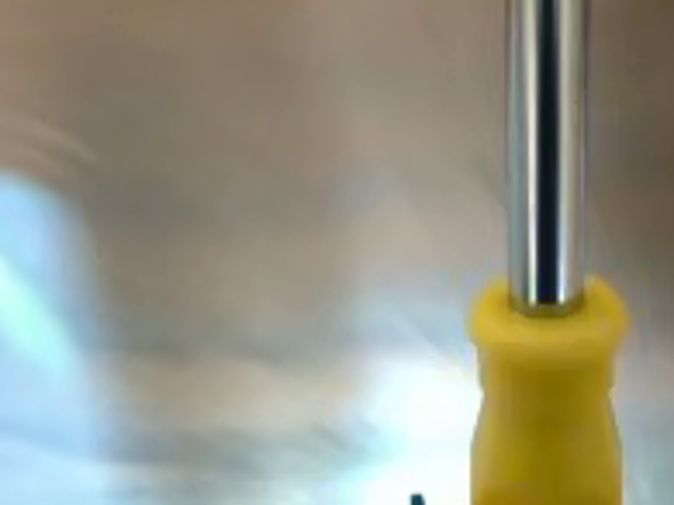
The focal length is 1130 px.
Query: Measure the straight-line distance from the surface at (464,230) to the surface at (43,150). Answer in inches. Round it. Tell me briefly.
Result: 3in
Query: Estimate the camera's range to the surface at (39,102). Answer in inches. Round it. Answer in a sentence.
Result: It's 8in away.
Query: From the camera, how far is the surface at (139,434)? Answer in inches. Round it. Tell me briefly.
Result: Somewhere near 9in.
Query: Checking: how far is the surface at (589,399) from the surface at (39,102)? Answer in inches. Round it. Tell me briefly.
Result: About 6in.
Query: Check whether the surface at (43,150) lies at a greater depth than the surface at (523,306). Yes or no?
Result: yes
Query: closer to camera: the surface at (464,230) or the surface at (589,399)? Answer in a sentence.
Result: The surface at (589,399) is closer.
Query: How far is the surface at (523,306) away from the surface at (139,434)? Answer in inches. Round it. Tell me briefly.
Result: Around 6in, point to point.
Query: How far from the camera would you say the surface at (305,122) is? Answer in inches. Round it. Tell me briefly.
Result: Roughly 8in.
